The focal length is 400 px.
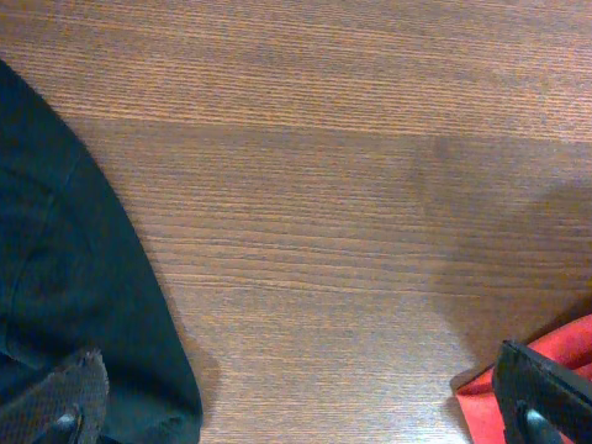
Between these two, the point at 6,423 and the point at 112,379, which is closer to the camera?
the point at 6,423

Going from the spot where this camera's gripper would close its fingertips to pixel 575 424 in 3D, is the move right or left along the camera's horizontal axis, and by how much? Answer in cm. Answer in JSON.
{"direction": "right", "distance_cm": 4.8}

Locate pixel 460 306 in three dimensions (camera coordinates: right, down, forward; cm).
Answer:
(10.9, 5.6, 26.2)

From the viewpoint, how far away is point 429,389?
0.862 ft

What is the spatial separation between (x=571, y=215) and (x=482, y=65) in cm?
11.6

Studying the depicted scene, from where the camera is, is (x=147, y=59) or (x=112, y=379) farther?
(x=147, y=59)

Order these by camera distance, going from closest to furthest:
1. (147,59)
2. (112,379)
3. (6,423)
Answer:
1. (6,423)
2. (112,379)
3. (147,59)

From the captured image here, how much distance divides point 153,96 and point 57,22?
75 millimetres

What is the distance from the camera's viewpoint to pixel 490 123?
0.26 m

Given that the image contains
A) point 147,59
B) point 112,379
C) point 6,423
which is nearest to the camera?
point 6,423

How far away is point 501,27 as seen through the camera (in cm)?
25.8

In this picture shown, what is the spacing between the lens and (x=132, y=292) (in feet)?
0.81

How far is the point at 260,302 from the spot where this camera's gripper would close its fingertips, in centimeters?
16.6

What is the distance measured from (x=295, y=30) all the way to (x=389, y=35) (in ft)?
0.20

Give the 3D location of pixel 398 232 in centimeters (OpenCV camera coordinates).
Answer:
(6.7, 0.7, 26.0)

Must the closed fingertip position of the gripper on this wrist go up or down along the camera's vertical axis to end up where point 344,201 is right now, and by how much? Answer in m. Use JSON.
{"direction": "up", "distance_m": 0.047}

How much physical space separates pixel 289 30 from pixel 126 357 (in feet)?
0.75

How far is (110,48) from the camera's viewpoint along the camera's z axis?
0.828ft

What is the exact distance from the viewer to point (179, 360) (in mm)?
251

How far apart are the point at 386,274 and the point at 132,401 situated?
0.17m

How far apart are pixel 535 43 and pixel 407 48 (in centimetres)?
8.6

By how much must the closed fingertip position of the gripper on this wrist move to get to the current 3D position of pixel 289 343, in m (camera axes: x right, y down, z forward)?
(-0.005, 0.045, 0.164)

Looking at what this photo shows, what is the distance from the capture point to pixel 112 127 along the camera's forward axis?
0.832ft

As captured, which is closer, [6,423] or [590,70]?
[6,423]

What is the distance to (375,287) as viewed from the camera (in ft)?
0.85

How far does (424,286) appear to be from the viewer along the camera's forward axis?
261 mm

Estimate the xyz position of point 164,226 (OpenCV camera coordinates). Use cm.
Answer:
(-8.3, 0.3, 25.6)
